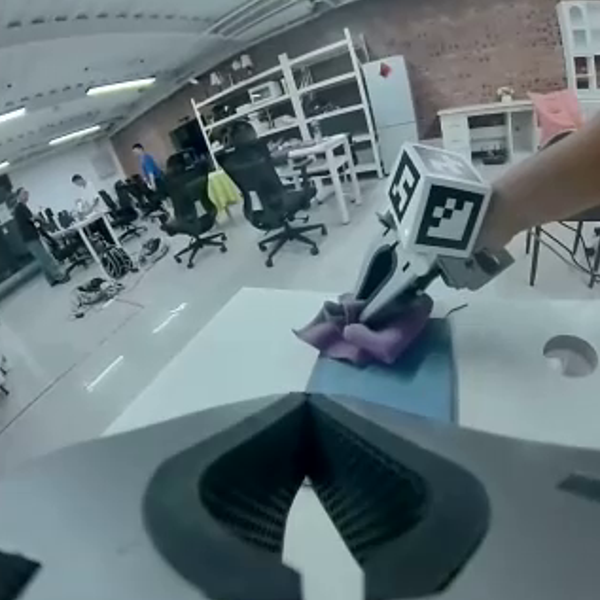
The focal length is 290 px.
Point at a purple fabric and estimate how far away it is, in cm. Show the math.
Location: (335, 330)
Edges: (296, 331), (421, 331)
Apparent size = 421 - 296 = 125 px
True size: about 14.2 cm
Distance = focal length * true size / apparent size = 290 * 14.2 / 125 = 32.9 cm
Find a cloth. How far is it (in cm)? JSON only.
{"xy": [222, 192], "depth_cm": 391.1}
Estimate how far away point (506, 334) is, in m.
0.282
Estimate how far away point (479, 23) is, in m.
2.750
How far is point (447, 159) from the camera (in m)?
0.230
